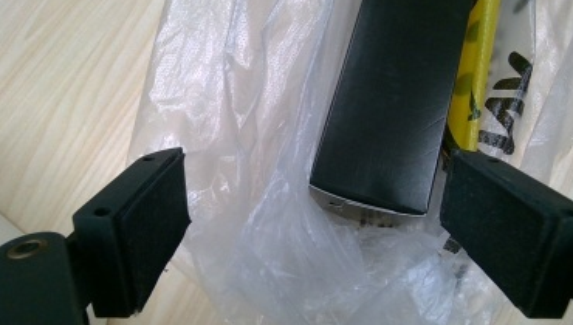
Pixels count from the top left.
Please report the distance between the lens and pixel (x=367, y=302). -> 17.4 centimetres.
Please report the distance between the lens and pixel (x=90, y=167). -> 21.2 centimetres.
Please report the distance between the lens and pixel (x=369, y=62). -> 14.7 centimetres.
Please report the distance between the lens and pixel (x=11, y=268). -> 6.1 centimetres.
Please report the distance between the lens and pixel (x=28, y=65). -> 23.9 centimetres.
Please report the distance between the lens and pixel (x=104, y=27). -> 23.9 centimetres.
